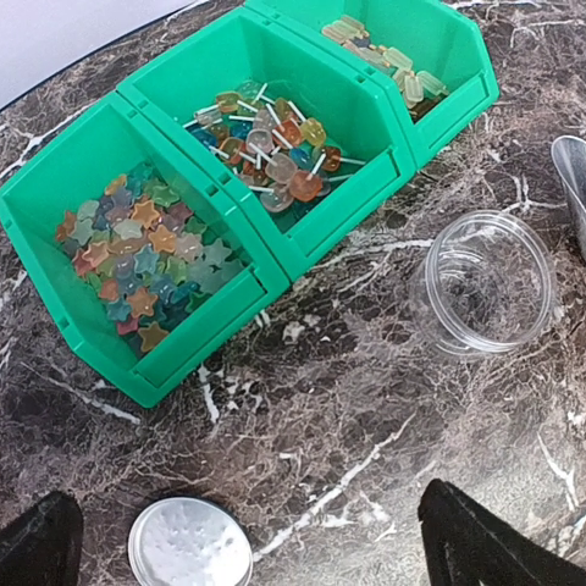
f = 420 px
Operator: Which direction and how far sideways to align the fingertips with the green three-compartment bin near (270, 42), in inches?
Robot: Best guess: 0.7in right.
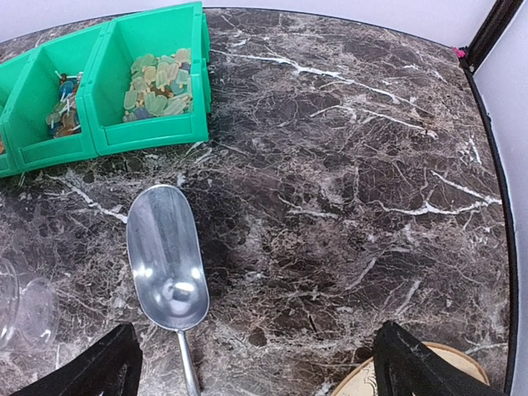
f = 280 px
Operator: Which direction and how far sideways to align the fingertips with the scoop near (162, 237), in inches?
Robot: Best guess: 2.9in left.
